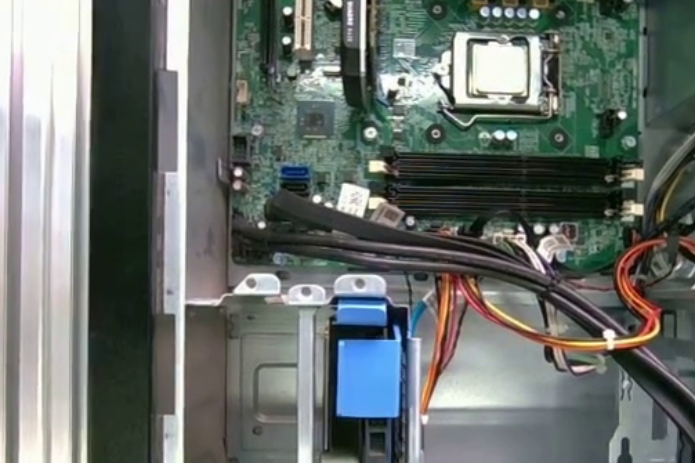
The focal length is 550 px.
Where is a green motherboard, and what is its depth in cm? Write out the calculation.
Location: (294, 118)
Opposite edges: (232, 94), (640, 94)
Apparent size = 640 - 232 = 408 px
Actual size ~ 24.5 cm
Depth = focal length * actual size / apparent size = 550 * 24.5 / 408 = 33.0 cm
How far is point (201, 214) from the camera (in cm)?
26.6
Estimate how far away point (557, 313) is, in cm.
28.0
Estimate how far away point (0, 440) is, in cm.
33.1
